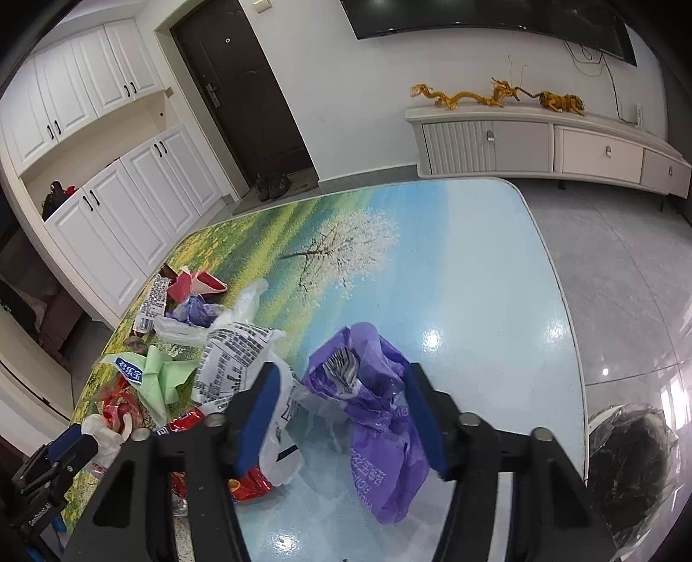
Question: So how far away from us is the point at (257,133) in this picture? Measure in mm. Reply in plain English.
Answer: It's about 1827 millimeters away.

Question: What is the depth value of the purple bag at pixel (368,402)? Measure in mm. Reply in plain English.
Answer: 108 millimeters, roughly.

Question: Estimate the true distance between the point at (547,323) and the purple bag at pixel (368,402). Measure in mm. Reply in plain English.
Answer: It comes to 123 millimeters.

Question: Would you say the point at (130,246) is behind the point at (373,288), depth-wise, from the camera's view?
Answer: yes

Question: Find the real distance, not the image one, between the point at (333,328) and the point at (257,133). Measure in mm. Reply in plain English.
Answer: approx 2282 millimeters

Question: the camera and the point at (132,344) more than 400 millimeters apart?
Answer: no

